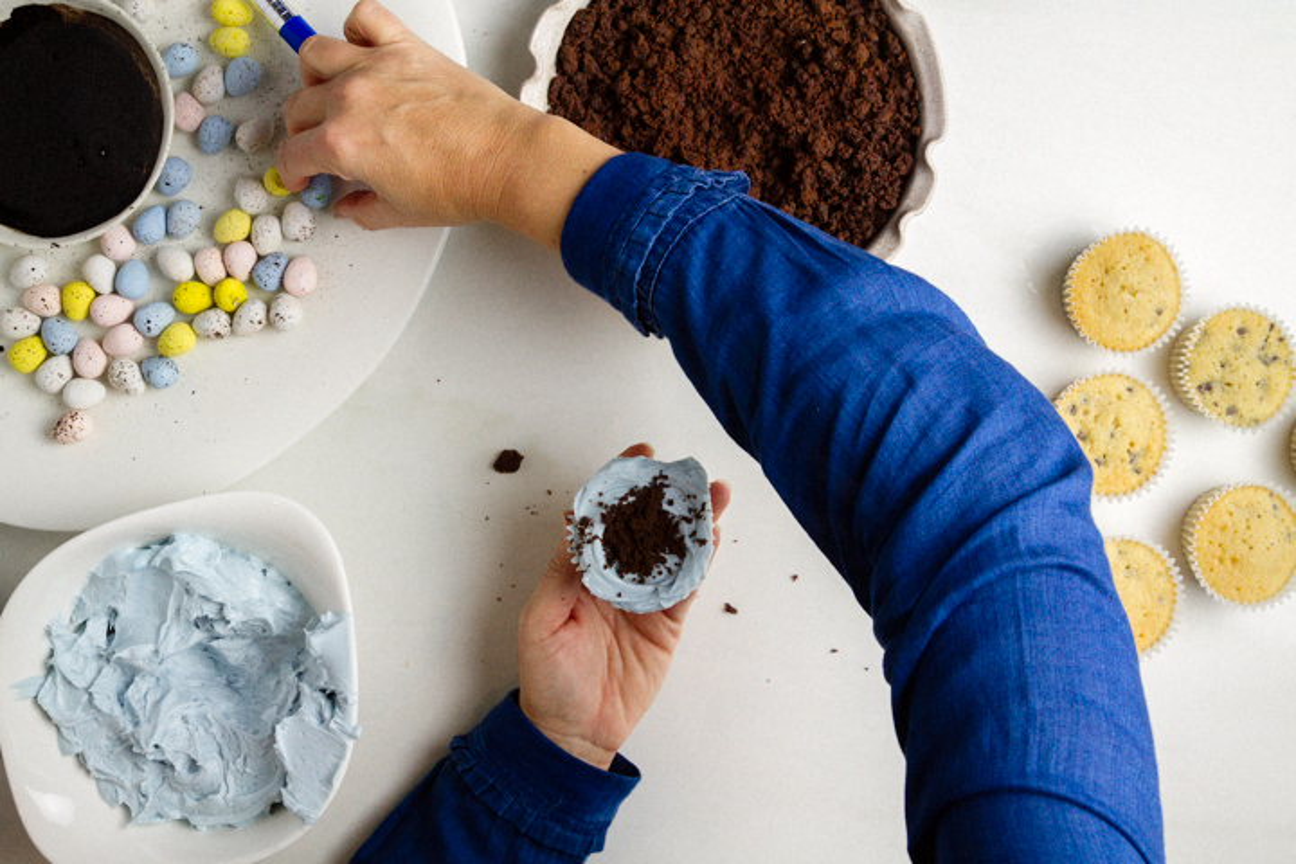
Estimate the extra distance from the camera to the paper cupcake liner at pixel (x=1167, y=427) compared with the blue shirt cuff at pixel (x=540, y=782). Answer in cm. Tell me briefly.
Around 7.9 cm deeper.
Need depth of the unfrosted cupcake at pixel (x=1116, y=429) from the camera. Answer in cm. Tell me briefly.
Depth: 58.1 cm.
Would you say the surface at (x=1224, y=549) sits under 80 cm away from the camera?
Yes
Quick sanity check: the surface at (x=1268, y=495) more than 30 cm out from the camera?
Yes
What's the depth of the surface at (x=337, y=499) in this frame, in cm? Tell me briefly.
Roughly 55.8 cm.
